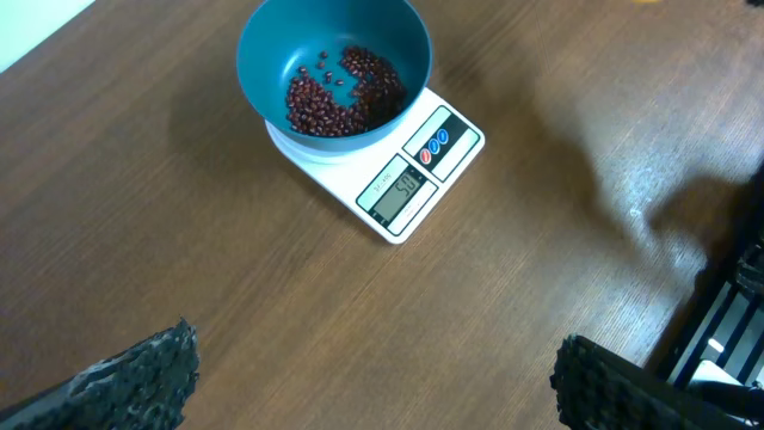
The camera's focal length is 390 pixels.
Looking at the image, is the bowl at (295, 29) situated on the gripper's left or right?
Left
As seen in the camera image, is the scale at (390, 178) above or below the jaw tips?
Above
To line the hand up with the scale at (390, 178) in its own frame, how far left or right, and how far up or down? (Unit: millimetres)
Right by 8 millimetres, then down by 66 millimetres
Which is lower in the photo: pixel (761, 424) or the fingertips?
Pixel (761, 424)
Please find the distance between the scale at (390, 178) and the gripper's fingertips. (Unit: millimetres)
305 millimetres
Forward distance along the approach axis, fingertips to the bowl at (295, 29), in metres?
0.355 metres
